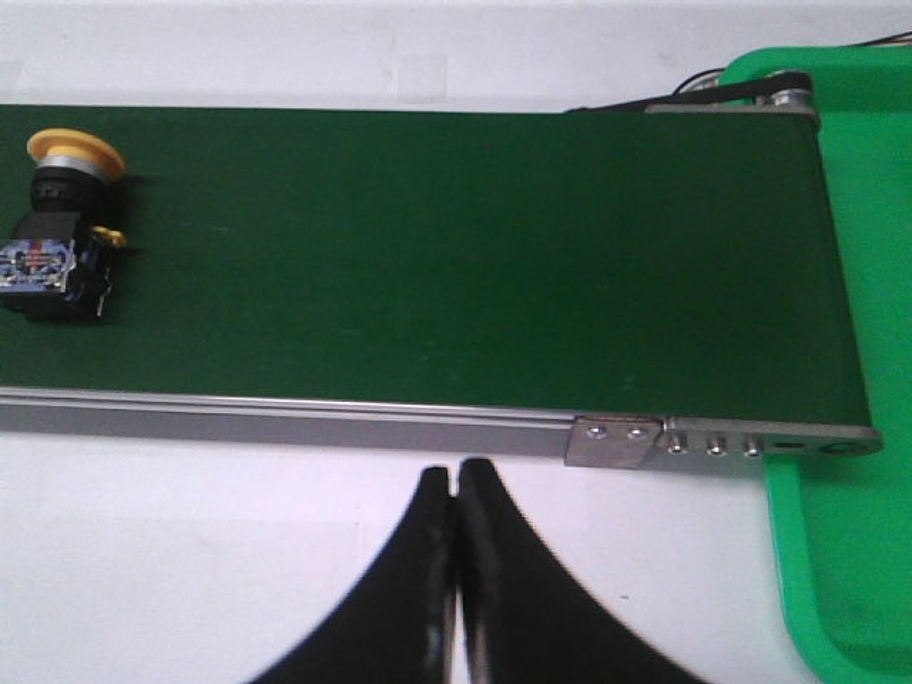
1. What's the distance from the claw tips to the green tray near 841,513?
266 mm
